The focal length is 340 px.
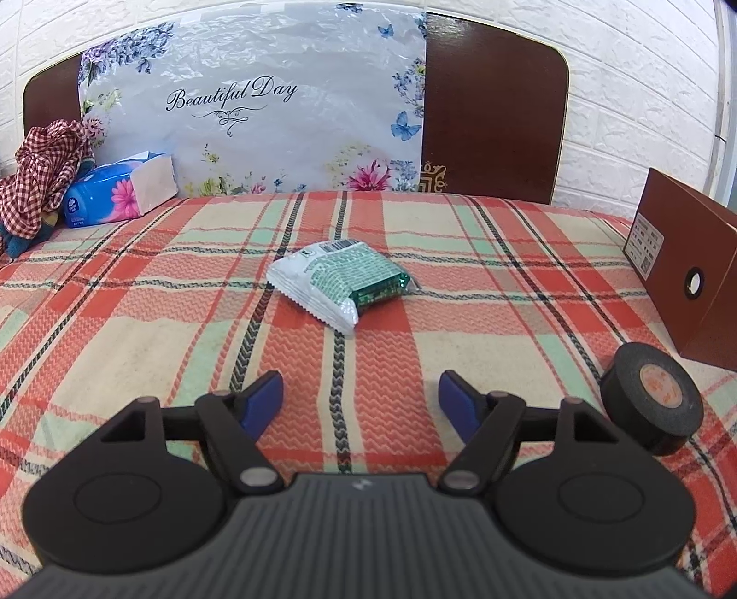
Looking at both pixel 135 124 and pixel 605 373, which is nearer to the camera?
pixel 605 373

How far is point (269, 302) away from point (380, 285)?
2.71 inches

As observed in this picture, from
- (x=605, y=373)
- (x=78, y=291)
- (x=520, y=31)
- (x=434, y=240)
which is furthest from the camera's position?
(x=520, y=31)

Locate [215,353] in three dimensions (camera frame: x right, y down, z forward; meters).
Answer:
(-0.075, 0.029, 0.169)

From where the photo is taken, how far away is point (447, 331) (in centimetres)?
19.6

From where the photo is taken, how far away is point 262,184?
0.409 m

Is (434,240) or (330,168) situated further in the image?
(330,168)

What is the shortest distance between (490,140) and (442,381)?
0.370m

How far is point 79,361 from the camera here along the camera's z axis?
0.492 ft

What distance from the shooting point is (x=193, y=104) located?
1.123 feet

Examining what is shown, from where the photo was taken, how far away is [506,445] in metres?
0.070

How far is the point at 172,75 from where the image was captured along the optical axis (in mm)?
316

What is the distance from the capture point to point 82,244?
0.883 ft

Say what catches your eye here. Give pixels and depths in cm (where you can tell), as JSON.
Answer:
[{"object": "woven plaid sheet", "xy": [138, 331], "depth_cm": 17.7}, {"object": "crinkly green packet", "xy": [341, 281], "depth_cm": 18.5}, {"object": "matte black tape roll", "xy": [654, 396]}]

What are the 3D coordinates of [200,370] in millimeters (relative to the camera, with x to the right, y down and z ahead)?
(-80, 37, 158)

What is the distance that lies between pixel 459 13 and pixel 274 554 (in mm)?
508

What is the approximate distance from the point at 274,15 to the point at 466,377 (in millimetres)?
423

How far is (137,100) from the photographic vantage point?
32.5cm
